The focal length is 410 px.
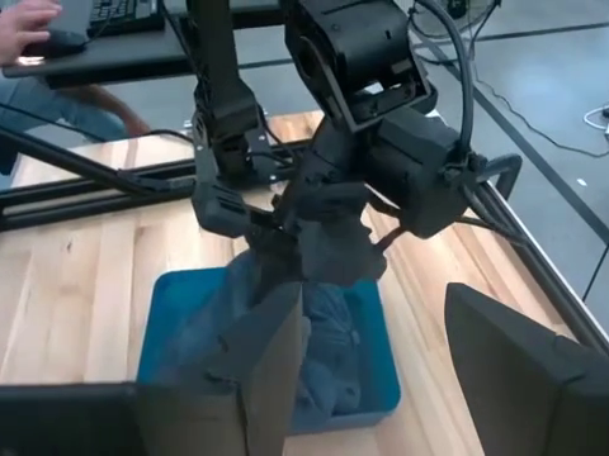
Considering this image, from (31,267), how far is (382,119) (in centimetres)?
55.6

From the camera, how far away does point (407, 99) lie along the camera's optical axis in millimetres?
285

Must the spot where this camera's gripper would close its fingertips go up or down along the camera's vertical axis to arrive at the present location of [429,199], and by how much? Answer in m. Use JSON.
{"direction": "up", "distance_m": 0.038}

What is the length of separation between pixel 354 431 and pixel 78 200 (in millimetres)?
537

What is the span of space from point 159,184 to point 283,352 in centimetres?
63.3

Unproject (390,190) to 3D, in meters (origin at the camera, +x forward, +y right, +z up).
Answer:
(0.279, 0.059, 0.026)

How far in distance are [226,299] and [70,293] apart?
286 mm

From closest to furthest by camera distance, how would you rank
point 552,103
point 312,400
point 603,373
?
point 603,373, point 312,400, point 552,103

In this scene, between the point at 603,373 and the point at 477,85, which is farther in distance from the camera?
the point at 477,85

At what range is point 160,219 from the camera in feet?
2.130

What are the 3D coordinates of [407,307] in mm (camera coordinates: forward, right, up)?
(520, 134, -102)

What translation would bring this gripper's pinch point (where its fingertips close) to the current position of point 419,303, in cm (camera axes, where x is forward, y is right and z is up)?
(41.6, 13.0, -7.9)

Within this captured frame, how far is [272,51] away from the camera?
283.6cm

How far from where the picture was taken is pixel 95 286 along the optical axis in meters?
0.572

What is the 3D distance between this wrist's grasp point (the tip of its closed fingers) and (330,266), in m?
0.186

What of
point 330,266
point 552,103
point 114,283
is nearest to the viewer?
point 330,266

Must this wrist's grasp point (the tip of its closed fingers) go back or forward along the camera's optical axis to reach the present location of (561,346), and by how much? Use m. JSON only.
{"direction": "back", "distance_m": 0.041}

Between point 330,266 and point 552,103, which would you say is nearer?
point 330,266

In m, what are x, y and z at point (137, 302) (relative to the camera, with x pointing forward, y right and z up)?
(0.551, -0.215, -0.097)

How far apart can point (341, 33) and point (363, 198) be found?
0.365 ft

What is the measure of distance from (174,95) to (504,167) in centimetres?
200.6

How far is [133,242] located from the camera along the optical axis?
0.620 metres

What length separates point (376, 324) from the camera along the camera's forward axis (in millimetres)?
457

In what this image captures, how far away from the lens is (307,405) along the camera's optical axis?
38.0 centimetres

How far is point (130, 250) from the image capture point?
2.006 ft

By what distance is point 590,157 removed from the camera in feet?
6.572

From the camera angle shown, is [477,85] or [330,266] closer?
[330,266]
